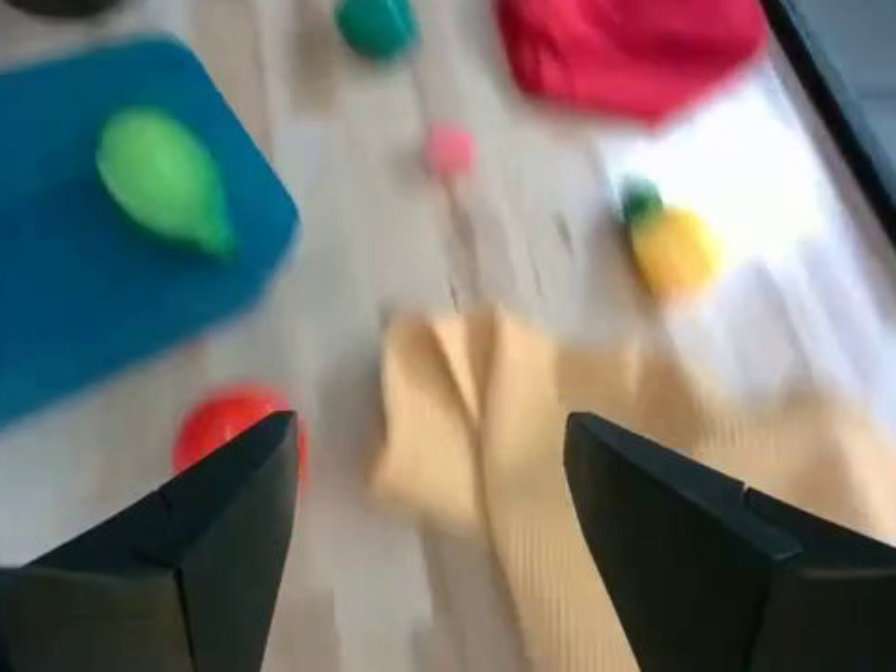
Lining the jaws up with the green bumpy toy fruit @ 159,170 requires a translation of 11.3 centimeters to the left and 2.9 centimeters up.
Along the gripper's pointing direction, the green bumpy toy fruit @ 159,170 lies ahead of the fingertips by 18.4 centimeters.
